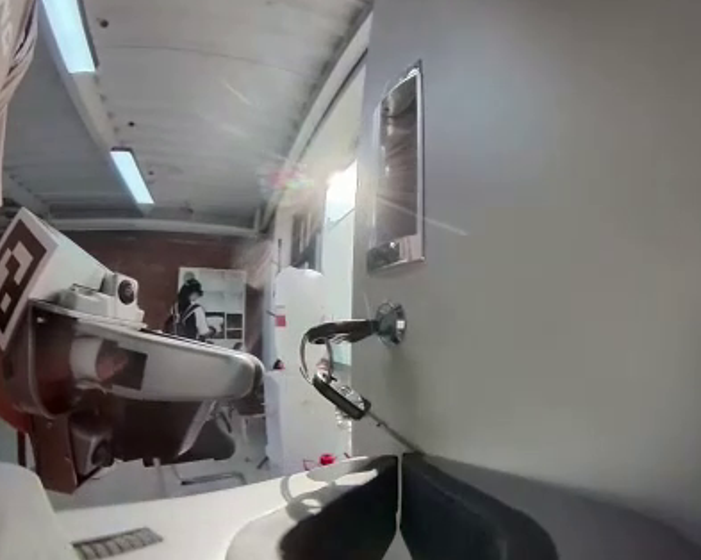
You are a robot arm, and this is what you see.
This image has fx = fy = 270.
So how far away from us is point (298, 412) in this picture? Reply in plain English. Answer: The distance from the camera to point (298, 412) is 1130 millimeters.
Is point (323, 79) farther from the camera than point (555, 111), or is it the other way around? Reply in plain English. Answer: In this photo, of point (323, 79) and point (555, 111), the more distant one is point (323, 79).
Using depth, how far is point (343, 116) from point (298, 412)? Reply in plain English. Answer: The estimated distance from point (298, 412) to point (343, 116) is 2022 millimeters.
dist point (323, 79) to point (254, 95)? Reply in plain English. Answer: Measured point to point, point (323, 79) and point (254, 95) are 630 millimeters apart.
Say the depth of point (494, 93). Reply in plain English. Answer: Point (494, 93) lies at roughly 86 millimeters from the camera.
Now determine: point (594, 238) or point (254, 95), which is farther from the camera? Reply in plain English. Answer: Of point (594, 238) and point (254, 95), the one sitting further away is point (254, 95).
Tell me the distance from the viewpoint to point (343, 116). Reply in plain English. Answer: Point (343, 116) sits 1975 millimeters from the camera.
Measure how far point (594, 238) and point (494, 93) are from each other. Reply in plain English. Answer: A string stretched from point (594, 238) to point (494, 93) would measure 70 millimeters.
